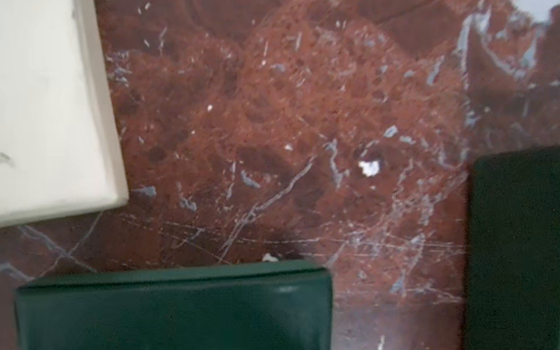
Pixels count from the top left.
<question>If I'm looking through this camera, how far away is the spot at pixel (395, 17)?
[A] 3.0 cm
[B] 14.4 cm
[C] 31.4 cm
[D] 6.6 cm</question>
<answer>B</answer>
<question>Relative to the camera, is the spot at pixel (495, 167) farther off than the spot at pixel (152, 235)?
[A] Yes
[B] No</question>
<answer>A</answer>
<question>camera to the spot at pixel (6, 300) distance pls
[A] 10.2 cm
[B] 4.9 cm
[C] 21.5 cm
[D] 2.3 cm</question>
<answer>A</answer>
